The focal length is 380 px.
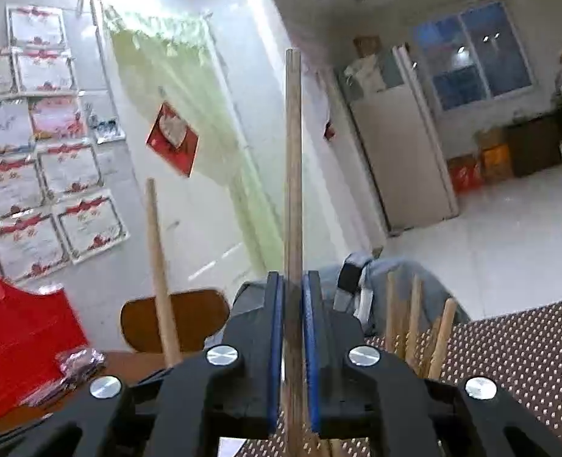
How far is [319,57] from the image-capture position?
3181 mm

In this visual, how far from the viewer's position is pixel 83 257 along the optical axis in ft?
4.008

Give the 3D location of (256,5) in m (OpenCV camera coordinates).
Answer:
(-0.172, -1.472, 2.218)

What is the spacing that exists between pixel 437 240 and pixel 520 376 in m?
2.813

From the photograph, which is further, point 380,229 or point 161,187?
point 380,229

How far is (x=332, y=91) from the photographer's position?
128.36 inches

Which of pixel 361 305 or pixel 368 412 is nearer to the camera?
pixel 368 412

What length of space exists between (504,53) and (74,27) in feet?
13.411

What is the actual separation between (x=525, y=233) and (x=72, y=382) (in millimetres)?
2775

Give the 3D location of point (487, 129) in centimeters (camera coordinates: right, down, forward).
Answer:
(231.2, -107.1, 370.2)

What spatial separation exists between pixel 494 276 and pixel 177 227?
1837 millimetres

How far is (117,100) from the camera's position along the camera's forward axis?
154.6 centimetres

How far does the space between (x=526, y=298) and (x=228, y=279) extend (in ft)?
5.342

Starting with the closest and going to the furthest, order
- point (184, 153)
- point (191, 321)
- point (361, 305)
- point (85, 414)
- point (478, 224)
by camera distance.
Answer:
1. point (85, 414)
2. point (361, 305)
3. point (191, 321)
4. point (184, 153)
5. point (478, 224)

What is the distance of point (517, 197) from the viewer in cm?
309.8

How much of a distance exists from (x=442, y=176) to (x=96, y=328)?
10.539 ft

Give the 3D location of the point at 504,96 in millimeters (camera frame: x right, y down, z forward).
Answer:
(2485, -1411, 3506)

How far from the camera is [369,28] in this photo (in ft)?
12.582

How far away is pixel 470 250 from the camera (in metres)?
2.540

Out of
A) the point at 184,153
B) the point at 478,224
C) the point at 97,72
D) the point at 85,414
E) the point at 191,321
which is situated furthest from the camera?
the point at 478,224

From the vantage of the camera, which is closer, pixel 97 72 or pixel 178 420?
pixel 178 420

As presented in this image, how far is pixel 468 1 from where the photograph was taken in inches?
130.19

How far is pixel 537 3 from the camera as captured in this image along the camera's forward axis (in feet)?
9.616
